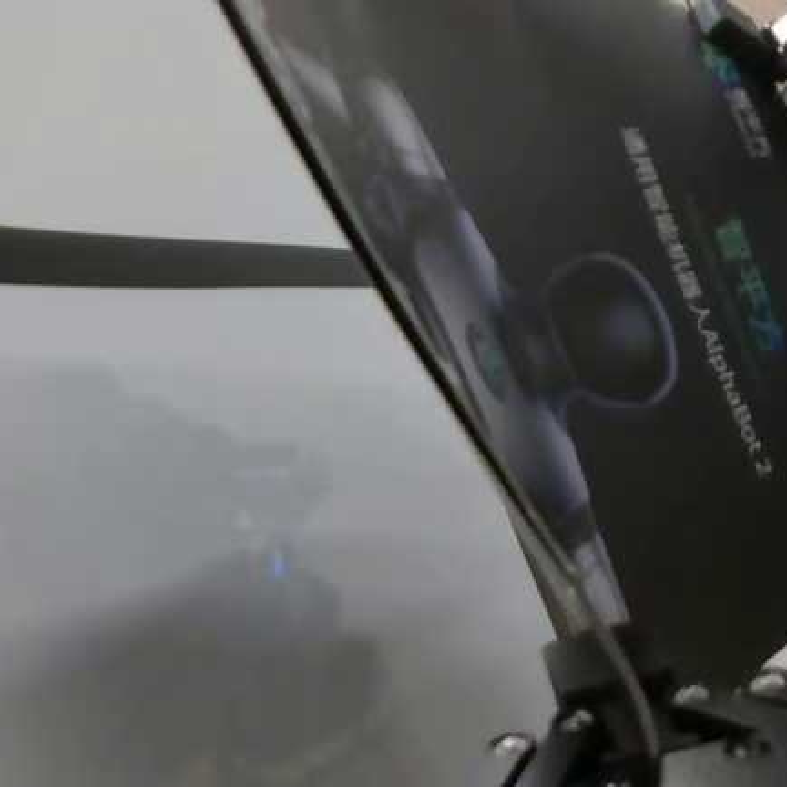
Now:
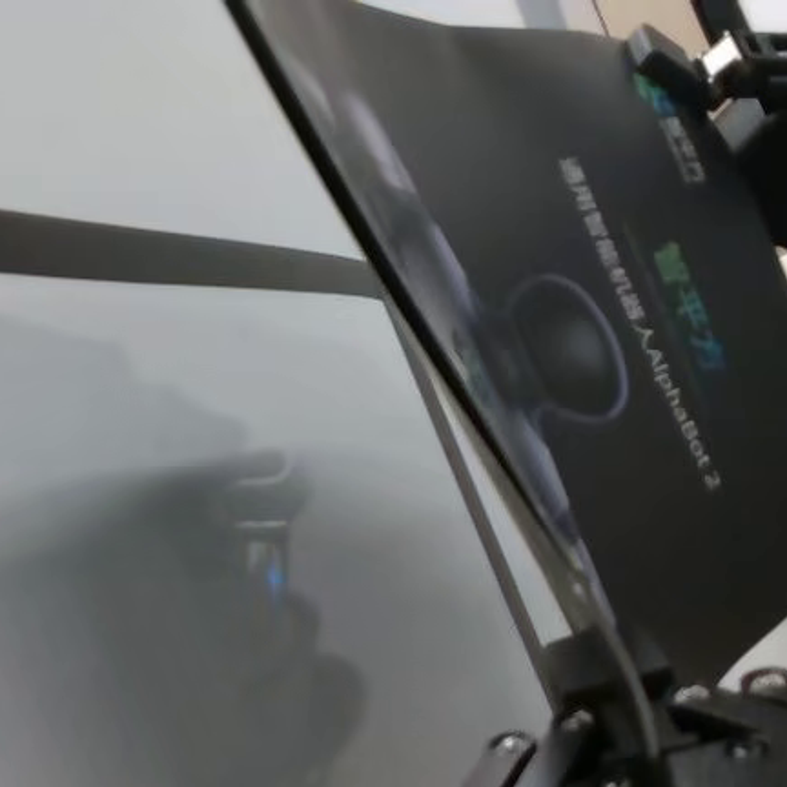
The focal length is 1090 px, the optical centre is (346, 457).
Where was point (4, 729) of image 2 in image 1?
[53, 665]
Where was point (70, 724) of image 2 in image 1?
[108, 663]
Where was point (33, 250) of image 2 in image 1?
[87, 263]
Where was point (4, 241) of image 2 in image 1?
[61, 257]
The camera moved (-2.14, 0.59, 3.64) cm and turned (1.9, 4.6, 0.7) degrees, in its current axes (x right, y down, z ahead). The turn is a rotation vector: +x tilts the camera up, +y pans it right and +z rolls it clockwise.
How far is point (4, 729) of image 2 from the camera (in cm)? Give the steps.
In image 1: (53, 665)
Lens distortion: small
With the camera's turn undone = (53, 665) rotated by (-1.9, -4.6, -0.7) degrees = (-43, 713)
Disparity in x = -43 - 4 = -47 px
Pixels from centre = -43 - 346 = -389 px
Depth = (focal length * move right - pixels from centre * move ahead) / disparity = (1090 * (-2.14) - (-389) * 3.64) / (-47) = (-2332.6 - (-1415.96)) / (-47) = -916.64 / (-47) = 19.5 cm
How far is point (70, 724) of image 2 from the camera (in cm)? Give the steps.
In image 1: (108, 663)
Lens distortion: small
With the camera's turn undone = (108, 663) rotated by (-1.9, -4.6, -0.7) degrees = (15, 709)
Disparity in x = 15 - 70 = -55 px
Pixels from centre = 15 - 346 = -331 px
Depth = (focal length * move right - pixels from centre * move ahead) / disparity = (1090 * (-2.14) - (-331) * 3.64) / (-55) = (-2332.6 - (-1204.84)) / (-55) = -1127.76 / (-55) = 20.5 cm
